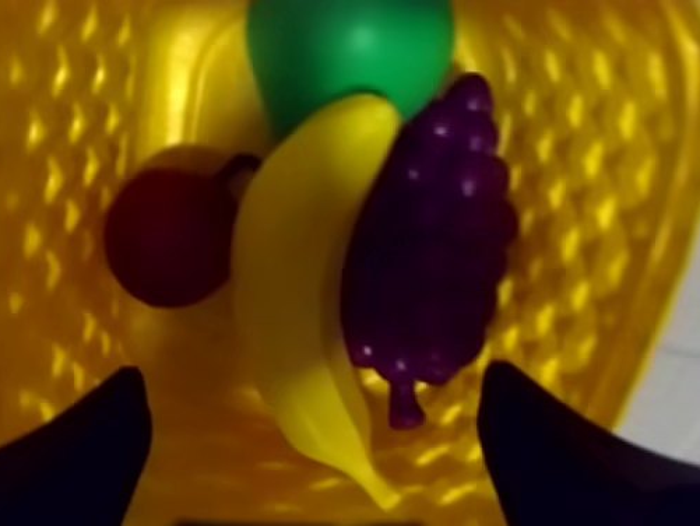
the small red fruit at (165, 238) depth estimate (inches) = 6.2
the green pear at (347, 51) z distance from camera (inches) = 5.1
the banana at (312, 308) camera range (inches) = 6.3
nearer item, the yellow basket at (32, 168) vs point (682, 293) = yellow basket at (32, 168)
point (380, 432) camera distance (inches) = 8.1
